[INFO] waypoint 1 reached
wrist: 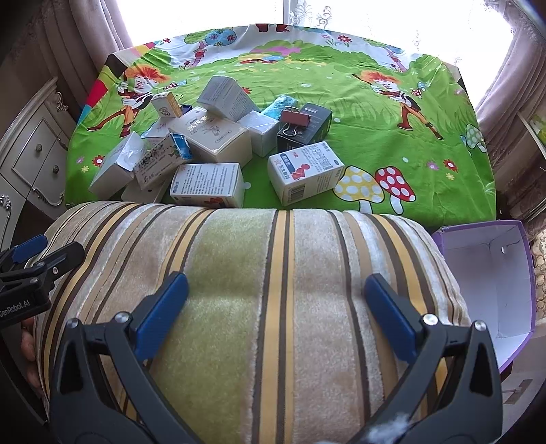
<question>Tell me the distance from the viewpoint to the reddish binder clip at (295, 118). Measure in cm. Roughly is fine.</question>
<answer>The reddish binder clip at (295, 118) appears at a camera distance of 22 cm.</answer>
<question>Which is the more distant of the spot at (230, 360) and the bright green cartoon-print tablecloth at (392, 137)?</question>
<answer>As for the spot at (230, 360) and the bright green cartoon-print tablecloth at (392, 137), the farther away is the bright green cartoon-print tablecloth at (392, 137).</answer>
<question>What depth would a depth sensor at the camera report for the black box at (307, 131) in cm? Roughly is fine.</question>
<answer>The estimated depth of the black box at (307, 131) from the camera is 23 cm.</answer>
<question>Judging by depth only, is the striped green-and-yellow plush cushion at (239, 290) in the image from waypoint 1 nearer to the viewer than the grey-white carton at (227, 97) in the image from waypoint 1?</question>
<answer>yep</answer>
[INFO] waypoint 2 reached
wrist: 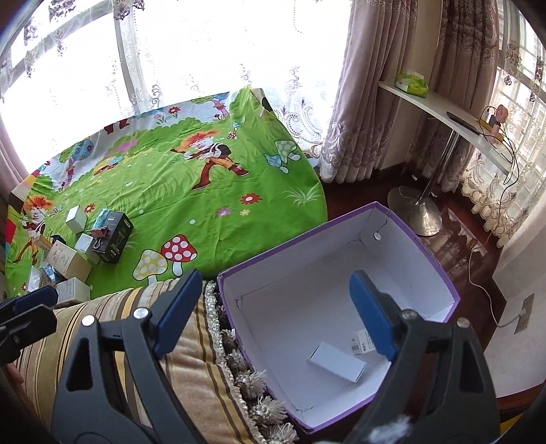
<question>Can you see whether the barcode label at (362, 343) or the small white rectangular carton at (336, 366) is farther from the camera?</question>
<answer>Of the barcode label at (362, 343) and the small white rectangular carton at (336, 366), the more distant from the viewpoint is the barcode label.</answer>
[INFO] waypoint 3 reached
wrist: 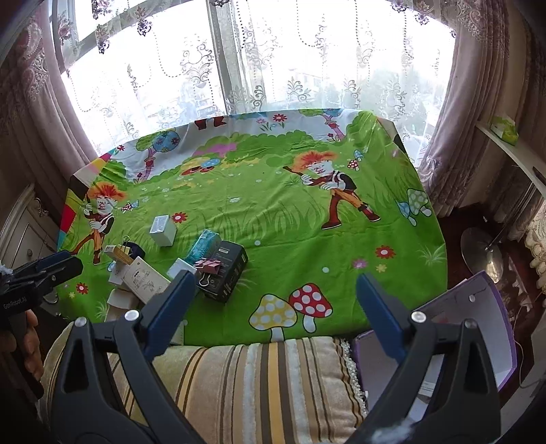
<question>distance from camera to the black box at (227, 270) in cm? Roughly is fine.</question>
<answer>The estimated depth of the black box at (227, 270) from the camera is 28 cm.</answer>
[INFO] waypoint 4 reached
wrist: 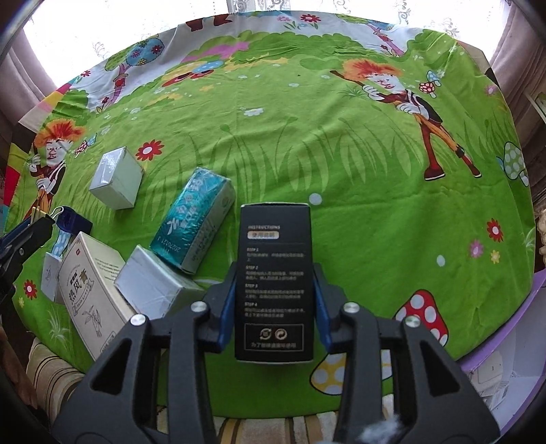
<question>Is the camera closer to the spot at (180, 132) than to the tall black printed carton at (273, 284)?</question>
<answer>nope</answer>
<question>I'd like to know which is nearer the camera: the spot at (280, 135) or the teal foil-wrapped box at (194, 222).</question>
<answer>Between the spot at (280, 135) and the teal foil-wrapped box at (194, 222), the lens is nearest to the teal foil-wrapped box at (194, 222).</answer>
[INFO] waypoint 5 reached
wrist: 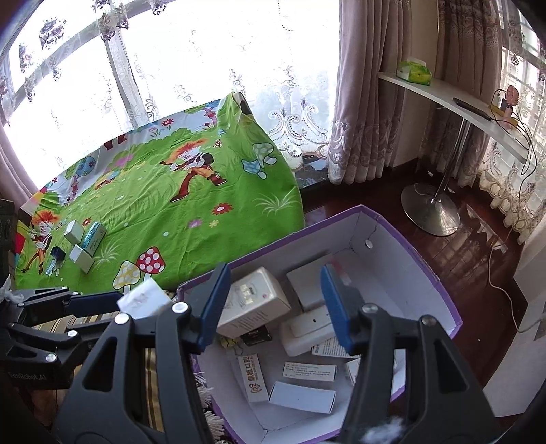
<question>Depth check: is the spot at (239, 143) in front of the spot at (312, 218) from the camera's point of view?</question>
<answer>yep</answer>
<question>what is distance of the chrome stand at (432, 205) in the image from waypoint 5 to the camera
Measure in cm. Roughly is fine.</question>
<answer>The chrome stand at (432, 205) in the image from waypoint 5 has a depth from the camera of 100 cm.</answer>
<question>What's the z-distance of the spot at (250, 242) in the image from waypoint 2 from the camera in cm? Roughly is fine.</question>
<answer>The spot at (250, 242) in the image from waypoint 2 has a depth from the camera of 30 cm.</answer>
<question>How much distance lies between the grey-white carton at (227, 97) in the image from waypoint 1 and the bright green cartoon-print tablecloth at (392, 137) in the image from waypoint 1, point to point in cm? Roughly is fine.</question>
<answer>Straight-line distance, the grey-white carton at (227, 97) in the image from waypoint 1 to the bright green cartoon-print tablecloth at (392, 137) in the image from waypoint 1: 25 cm.</answer>
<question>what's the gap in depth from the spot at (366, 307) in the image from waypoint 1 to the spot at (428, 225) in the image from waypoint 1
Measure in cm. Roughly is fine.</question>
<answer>From the viewpoint, the spot at (428, 225) in the image from waypoint 1 is farther than the spot at (366, 307) in the image from waypoint 1 by approximately 12 cm.</answer>
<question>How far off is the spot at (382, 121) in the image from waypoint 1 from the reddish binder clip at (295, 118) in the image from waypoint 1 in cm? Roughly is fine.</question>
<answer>The distance separating the reddish binder clip at (295, 118) in the image from waypoint 1 and the spot at (382, 121) in the image from waypoint 1 is roughly 18 cm.</answer>
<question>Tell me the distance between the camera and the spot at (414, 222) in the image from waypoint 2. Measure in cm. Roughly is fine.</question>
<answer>The z-distance from the camera to the spot at (414, 222) in the image from waypoint 2 is 107 cm.</answer>
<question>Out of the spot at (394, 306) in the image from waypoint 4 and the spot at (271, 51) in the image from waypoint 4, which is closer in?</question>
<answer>Of the spot at (394, 306) in the image from waypoint 4 and the spot at (271, 51) in the image from waypoint 4, the shallower in depth is the spot at (394, 306) in the image from waypoint 4.</answer>
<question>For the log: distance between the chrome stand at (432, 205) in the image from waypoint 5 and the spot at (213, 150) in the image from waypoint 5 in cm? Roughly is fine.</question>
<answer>Measured in 3D, the distance from the chrome stand at (432, 205) in the image from waypoint 5 to the spot at (213, 150) in the image from waypoint 5 is 120 cm.</answer>
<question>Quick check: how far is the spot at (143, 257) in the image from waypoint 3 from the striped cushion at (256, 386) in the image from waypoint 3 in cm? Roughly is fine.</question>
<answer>The striped cushion at (256, 386) in the image from waypoint 3 lies at a distance from the spot at (143, 257) in the image from waypoint 3 of about 32 cm.</answer>
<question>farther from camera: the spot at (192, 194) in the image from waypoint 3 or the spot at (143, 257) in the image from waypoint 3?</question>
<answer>Between the spot at (143, 257) in the image from waypoint 3 and the spot at (192, 194) in the image from waypoint 3, the one that lies farther from the camera is the spot at (192, 194) in the image from waypoint 3.</answer>
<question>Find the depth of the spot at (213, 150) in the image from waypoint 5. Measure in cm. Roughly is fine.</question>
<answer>The spot at (213, 150) in the image from waypoint 5 is at a depth of 50 cm.</answer>
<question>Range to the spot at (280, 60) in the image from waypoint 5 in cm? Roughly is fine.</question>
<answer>The estimated depth of the spot at (280, 60) in the image from waypoint 5 from the camera is 68 cm.</answer>
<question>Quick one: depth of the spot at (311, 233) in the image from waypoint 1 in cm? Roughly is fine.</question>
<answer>The spot at (311, 233) in the image from waypoint 1 has a depth from the camera of 13 cm.</answer>
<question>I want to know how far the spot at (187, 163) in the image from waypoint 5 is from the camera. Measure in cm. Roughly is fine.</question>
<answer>The spot at (187, 163) in the image from waypoint 5 has a depth from the camera of 47 cm.</answer>
